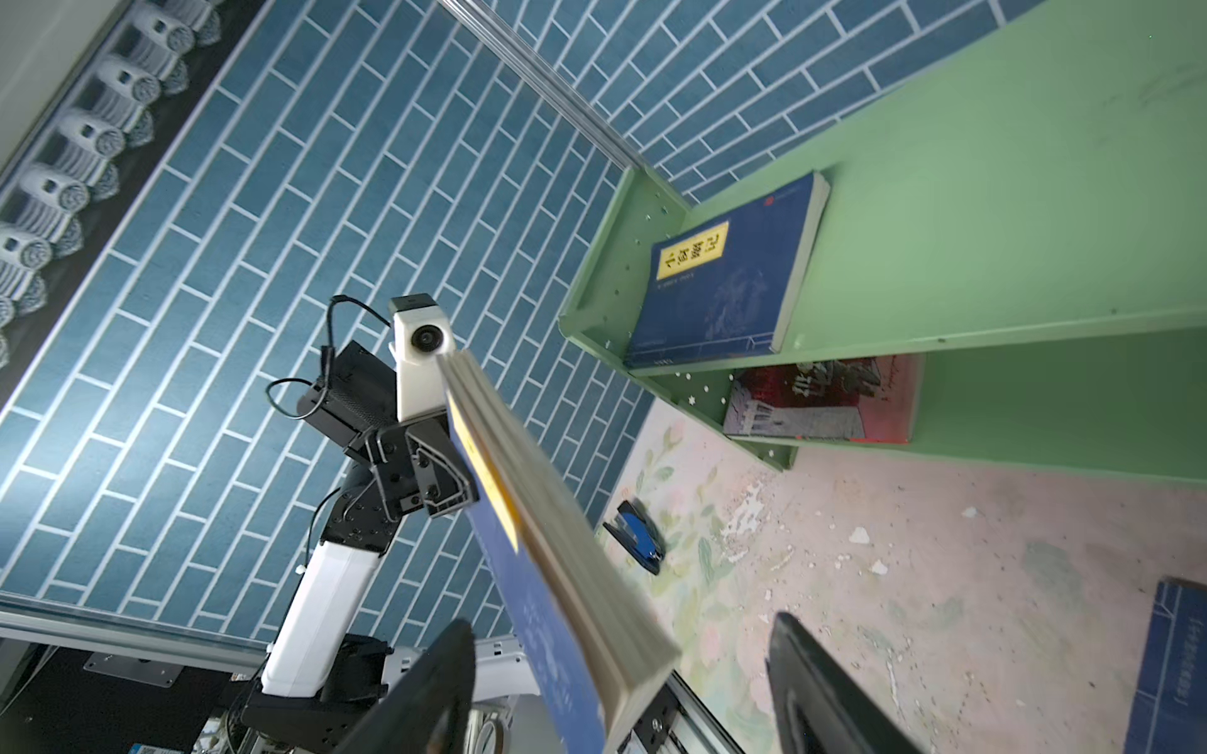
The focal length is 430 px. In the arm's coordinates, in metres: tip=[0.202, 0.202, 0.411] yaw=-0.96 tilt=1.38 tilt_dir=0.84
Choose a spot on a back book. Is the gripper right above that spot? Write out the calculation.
Back book: pixel (727, 273)
Going straight down, the gripper lands: below the picture
Gap right in the picture ≈ 0.007 m
Gap up in the picture ≈ 0.275 m
Picture right, in the arm's axes = (cos(yaw), sin(yaw)) = (cos(-0.96), sin(-0.96)) = (0.574, -0.819)
Picture up, in the arm's axes = (-sin(yaw), cos(yaw)) = (0.819, 0.574)
Move = gap right × picture right + gap up × picture up = 0.007 × (0.574, -0.819) + 0.275 × (0.819, 0.574) = (0.229, 0.152) m
Goal = tip + move = (0.202, 0.202) + (0.229, 0.152) = (0.431, 0.354) m
Length of the move = √(0.229² + 0.152²) = 0.275 m
Lined up (within 0.02 m)? 0.275 ≥ 0.02, so no
